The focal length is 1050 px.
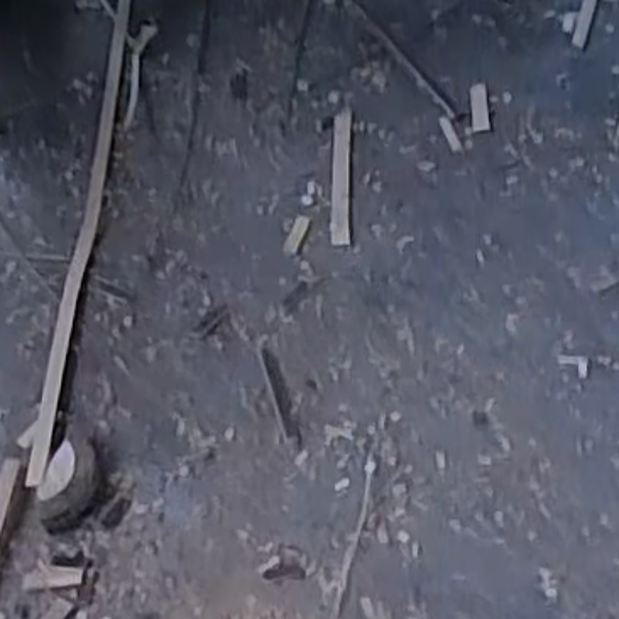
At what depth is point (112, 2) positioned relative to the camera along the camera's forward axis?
1002 mm

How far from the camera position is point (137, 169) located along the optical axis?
872 mm

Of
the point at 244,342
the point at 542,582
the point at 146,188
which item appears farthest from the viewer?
the point at 146,188

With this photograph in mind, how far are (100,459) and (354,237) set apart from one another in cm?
25.5

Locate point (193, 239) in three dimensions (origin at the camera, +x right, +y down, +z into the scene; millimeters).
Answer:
(-91, -55, 831)

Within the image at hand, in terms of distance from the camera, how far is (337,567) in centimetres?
66.1

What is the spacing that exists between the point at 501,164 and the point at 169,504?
38.1cm

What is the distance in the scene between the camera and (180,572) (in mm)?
671

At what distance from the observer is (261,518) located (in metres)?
0.688

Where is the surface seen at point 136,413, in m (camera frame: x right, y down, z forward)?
(-0.122, 0.073, 0.744)

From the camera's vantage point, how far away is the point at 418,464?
697 mm

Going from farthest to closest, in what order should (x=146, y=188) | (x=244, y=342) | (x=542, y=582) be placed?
(x=146, y=188) > (x=244, y=342) > (x=542, y=582)

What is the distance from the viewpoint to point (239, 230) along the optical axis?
0.827 meters

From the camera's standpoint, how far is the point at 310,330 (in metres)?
0.767

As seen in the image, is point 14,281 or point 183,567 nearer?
point 183,567

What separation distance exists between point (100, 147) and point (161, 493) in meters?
0.326

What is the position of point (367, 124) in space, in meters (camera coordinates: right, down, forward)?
(0.050, -0.157, 0.888)

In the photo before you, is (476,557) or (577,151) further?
(577,151)

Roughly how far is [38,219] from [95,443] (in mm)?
222

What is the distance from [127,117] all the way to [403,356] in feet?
1.132

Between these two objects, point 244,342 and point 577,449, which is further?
point 244,342

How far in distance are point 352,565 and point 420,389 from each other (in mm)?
137

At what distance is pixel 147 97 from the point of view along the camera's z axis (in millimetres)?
924
